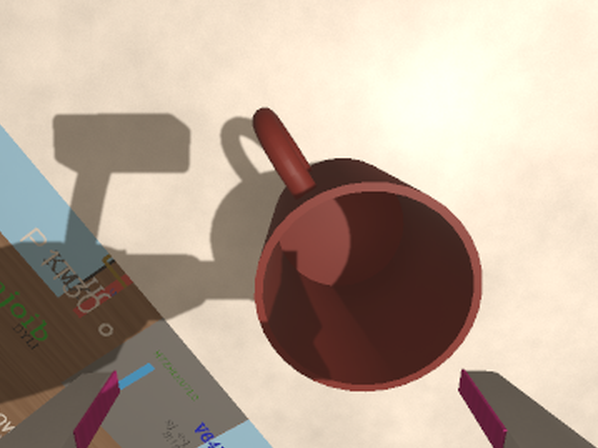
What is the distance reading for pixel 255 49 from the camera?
0.727ft

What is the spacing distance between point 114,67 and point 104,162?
0.173 ft

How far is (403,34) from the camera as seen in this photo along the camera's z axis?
0.220 meters

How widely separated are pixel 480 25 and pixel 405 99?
50 millimetres

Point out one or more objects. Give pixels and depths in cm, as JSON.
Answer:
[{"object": "mug", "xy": [360, 272], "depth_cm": 24.6}]

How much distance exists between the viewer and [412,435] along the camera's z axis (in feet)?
0.914

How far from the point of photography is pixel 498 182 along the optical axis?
23.8 centimetres

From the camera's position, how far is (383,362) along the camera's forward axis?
16.4 cm

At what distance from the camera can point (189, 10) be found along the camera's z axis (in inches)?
8.55

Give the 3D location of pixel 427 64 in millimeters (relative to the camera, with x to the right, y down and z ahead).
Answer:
(67, -84, 224)

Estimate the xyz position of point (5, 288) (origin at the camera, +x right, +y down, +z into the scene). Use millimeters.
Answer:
(-193, 43, 254)

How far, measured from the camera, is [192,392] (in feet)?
0.891

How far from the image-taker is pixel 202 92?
22.7 centimetres
